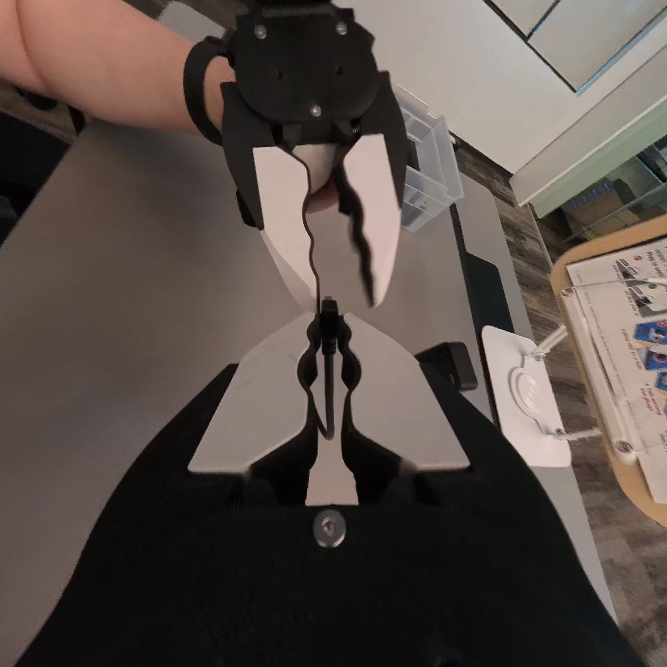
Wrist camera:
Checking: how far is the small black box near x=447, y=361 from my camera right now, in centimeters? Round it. 27 centimetres
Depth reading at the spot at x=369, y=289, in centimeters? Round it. 16 centimetres
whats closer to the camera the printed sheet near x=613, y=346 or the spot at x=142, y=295 the spot at x=142, y=295
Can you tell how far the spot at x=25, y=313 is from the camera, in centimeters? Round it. 22 centimetres
